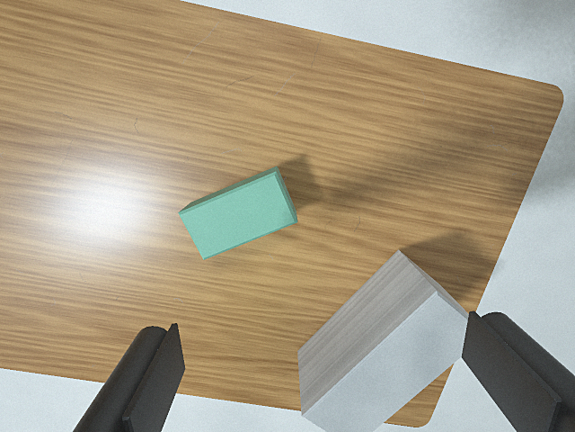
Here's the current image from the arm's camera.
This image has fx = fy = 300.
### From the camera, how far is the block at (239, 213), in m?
0.152 m

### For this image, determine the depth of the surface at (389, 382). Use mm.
151 mm

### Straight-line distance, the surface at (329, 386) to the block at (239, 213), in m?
0.099 m

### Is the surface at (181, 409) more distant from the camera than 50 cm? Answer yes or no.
no

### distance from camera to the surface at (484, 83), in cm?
15.9 cm

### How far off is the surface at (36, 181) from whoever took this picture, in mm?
171 mm

